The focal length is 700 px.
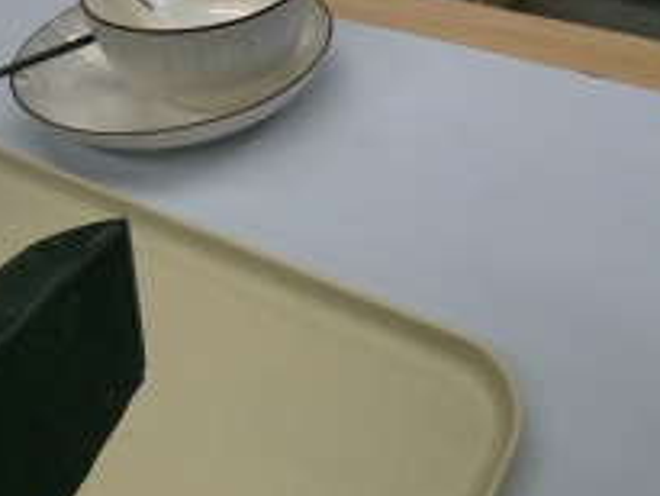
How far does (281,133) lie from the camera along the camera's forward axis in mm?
380

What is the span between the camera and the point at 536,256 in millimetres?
298

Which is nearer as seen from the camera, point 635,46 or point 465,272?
point 465,272

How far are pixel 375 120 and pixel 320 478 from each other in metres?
0.205

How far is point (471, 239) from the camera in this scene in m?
0.309

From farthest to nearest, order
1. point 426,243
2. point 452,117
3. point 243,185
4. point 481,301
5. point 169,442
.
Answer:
point 452,117
point 243,185
point 426,243
point 481,301
point 169,442

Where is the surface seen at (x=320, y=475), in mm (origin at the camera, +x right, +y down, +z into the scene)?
(-2, 75, 239)

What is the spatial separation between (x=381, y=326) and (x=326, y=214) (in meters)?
0.077

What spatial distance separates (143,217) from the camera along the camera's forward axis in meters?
0.327

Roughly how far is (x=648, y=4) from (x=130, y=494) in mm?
1752

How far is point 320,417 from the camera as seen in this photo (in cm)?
25.4

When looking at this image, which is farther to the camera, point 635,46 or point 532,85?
point 635,46

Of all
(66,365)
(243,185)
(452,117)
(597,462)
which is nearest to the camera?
(66,365)

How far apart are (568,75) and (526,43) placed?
81 millimetres

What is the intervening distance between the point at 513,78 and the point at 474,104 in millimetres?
35

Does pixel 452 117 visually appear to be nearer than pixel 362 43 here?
Yes

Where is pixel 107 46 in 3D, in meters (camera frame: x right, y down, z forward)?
(-0.108, -0.099, 0.348)

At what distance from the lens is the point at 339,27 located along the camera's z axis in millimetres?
459

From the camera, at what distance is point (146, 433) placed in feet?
0.847

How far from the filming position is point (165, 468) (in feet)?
0.814

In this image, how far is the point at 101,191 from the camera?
337 mm

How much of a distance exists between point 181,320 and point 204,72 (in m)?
0.125

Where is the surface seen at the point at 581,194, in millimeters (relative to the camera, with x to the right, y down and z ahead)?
(120, -25, 322)
